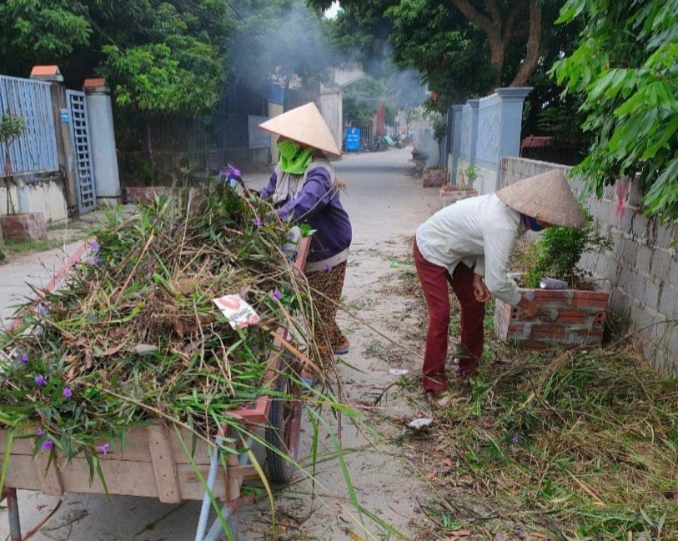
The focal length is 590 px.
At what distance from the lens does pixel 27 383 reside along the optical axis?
6.31 feet

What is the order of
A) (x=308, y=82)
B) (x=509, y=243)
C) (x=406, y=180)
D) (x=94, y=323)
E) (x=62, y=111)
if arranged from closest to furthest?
(x=94, y=323) → (x=509, y=243) → (x=62, y=111) → (x=406, y=180) → (x=308, y=82)

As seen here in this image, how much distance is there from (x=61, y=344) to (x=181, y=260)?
0.60 m

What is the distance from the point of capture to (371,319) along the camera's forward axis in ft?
17.0

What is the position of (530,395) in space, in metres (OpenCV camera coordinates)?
(1.04, 0.68, 3.21)

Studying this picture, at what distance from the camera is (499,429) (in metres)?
3.12

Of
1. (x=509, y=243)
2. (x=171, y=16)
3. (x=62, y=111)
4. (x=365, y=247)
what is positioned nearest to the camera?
(x=509, y=243)

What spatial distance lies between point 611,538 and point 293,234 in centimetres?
195

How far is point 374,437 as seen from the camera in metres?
3.29

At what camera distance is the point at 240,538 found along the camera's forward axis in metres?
2.48

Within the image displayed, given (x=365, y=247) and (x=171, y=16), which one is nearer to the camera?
(x=365, y=247)

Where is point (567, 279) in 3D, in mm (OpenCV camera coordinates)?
(1649, 66, 4258)

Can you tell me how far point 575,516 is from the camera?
8.14ft

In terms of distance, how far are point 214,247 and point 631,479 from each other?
84.7 inches

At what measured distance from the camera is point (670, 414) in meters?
2.96

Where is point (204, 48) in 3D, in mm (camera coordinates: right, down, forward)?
(-3017, -4985, 13258)

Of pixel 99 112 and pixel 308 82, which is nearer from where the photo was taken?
pixel 99 112

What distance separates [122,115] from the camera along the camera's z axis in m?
12.7

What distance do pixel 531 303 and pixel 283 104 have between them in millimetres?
25610

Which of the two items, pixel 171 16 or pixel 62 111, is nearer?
pixel 62 111

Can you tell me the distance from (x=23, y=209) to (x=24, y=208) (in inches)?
0.7

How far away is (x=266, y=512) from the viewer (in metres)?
2.66

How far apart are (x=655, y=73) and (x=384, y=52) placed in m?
19.1
